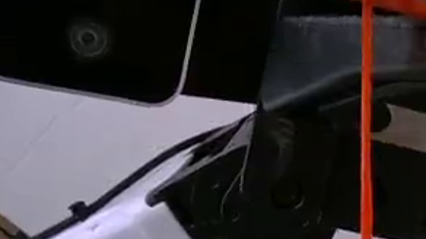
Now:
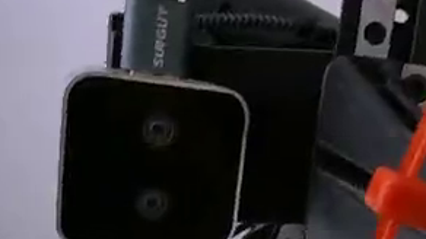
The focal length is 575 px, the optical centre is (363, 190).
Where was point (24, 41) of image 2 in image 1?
out of view
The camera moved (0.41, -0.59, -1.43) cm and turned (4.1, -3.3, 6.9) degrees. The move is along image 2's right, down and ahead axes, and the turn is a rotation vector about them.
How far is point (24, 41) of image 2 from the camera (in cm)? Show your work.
Same point in image 1: out of view, so can't triangulate
Depth ≈ 75.9 cm
